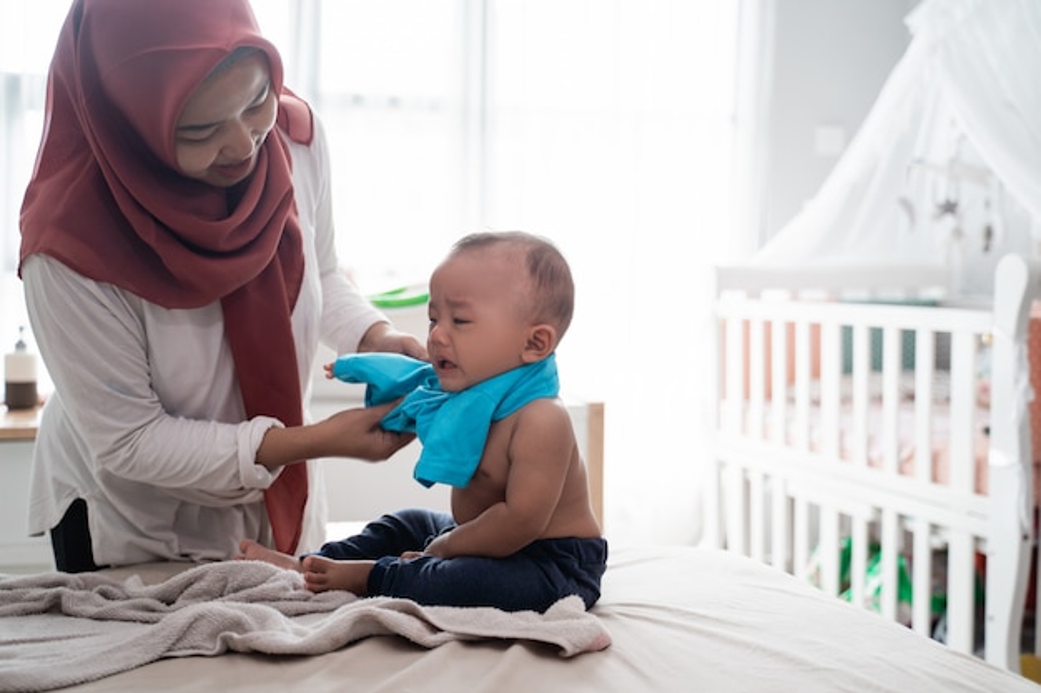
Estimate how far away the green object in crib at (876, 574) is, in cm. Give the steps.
Edges: (811, 553), (946, 604)
Physical span ~ 38.2 cm
Apparent span = sqrt((946 - 811)**2 + (604 - 553)**2) = 144 px
Focal length ~ 1030 px
Distance = focal length * physical span / apparent span = 1030 * 38.2 / 144 = 273.2 cm
